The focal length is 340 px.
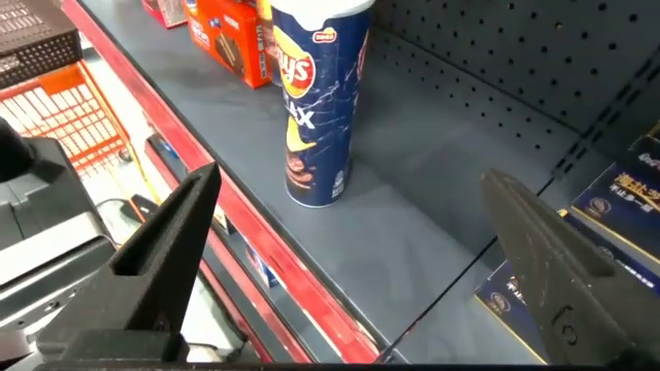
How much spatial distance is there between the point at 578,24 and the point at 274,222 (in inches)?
14.03

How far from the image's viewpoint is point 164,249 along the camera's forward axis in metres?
0.081

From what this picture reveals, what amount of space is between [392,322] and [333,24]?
238mm

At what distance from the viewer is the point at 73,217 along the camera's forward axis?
476mm

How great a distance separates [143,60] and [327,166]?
15.67 inches

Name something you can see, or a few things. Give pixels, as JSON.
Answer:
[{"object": "orange cart", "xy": [52, 104]}]

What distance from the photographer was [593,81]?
34.3 centimetres

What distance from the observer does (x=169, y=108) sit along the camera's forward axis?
1.453 ft

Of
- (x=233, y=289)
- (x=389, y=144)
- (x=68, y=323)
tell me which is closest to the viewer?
(x=68, y=323)

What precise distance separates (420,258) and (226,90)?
34.6 cm

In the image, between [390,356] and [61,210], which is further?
[61,210]

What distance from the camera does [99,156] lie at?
1.327m

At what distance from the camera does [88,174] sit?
1537 mm

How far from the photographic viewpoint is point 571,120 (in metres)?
0.378

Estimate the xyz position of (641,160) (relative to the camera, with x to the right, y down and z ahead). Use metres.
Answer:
(0.297, -0.024, 0.318)

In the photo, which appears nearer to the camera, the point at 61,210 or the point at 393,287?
the point at 393,287

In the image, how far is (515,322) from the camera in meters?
0.288

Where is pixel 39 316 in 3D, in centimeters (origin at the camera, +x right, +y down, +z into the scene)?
(-34.9, 15.9, 40.4)
